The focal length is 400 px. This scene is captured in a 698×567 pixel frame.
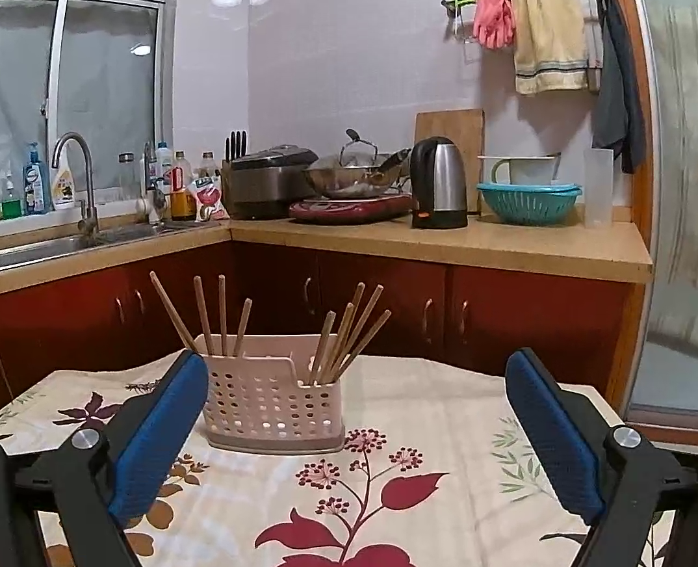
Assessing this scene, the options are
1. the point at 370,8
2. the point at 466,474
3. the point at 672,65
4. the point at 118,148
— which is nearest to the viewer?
the point at 466,474

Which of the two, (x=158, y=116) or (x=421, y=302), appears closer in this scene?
(x=421, y=302)

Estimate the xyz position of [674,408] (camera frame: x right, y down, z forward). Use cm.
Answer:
(130.0, 54.8, 116.6)

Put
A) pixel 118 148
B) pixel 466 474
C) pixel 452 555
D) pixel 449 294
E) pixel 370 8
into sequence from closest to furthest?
pixel 452 555 → pixel 466 474 → pixel 449 294 → pixel 370 8 → pixel 118 148

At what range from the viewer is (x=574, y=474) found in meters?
0.07

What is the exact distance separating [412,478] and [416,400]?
181mm

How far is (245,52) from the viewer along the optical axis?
1760mm

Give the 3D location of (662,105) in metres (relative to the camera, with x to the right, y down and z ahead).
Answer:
(1.108, -0.597, 0.981)

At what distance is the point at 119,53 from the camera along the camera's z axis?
4.629 feet

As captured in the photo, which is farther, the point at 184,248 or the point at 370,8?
the point at 370,8

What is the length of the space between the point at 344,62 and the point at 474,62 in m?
0.56

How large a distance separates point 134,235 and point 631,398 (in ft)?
6.45

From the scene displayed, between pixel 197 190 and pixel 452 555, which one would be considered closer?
pixel 452 555

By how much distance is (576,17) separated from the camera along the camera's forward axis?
0.85 metres

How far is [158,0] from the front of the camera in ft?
4.58

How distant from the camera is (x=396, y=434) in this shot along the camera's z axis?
0.52 metres

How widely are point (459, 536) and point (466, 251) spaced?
1.808 feet

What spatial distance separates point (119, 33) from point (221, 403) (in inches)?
72.36

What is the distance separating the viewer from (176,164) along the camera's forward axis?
1419 millimetres

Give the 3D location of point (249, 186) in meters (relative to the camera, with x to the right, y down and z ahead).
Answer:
(-0.336, -0.323, 1.296)

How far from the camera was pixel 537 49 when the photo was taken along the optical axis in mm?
930

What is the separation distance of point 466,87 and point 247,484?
4.258ft

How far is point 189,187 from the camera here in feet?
4.69
